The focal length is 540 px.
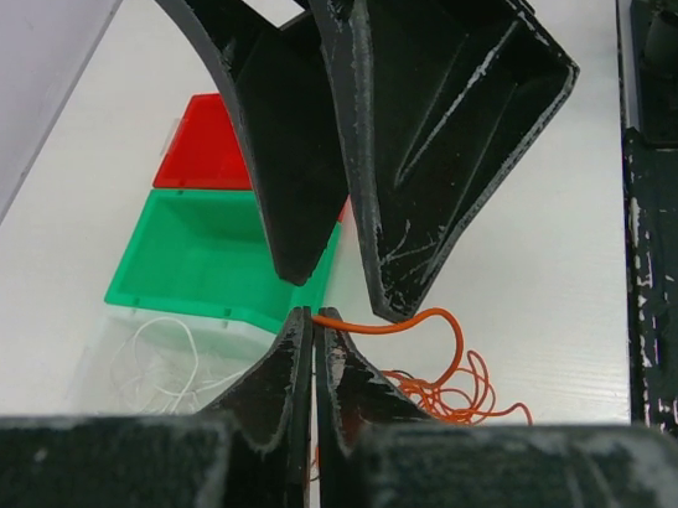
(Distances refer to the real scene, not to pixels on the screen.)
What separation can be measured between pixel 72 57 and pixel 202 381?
587 mm

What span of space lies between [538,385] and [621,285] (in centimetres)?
10.7

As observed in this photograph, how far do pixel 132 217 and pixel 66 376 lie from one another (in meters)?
0.187

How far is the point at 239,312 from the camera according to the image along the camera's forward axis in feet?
1.372

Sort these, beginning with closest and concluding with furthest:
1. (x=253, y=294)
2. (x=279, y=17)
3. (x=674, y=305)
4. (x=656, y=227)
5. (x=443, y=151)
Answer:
(x=443, y=151)
(x=674, y=305)
(x=656, y=227)
(x=253, y=294)
(x=279, y=17)

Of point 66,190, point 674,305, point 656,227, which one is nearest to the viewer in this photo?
point 674,305

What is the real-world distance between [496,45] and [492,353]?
1.113 ft

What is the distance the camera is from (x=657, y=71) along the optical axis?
1.630 ft

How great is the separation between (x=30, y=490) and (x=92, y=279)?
0.604 meters

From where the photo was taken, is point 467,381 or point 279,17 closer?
point 467,381

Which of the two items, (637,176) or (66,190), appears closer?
(637,176)

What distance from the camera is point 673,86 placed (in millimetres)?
494

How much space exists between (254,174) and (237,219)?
33.3 cm

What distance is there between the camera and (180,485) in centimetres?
3.1

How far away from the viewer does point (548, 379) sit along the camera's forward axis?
411 mm

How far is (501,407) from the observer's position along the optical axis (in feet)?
1.348

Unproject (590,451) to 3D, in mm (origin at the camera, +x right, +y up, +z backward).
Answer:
(15, -12, -33)

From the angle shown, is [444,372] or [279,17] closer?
[444,372]

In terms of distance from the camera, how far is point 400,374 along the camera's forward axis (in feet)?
1.449

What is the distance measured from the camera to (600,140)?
0.499 meters

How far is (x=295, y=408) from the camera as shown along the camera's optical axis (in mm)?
81

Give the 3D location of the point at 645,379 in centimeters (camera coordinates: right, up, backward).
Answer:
(22.2, -9.1, -39.4)

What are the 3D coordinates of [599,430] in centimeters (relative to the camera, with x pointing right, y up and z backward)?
(1.6, -1.1, -3.4)
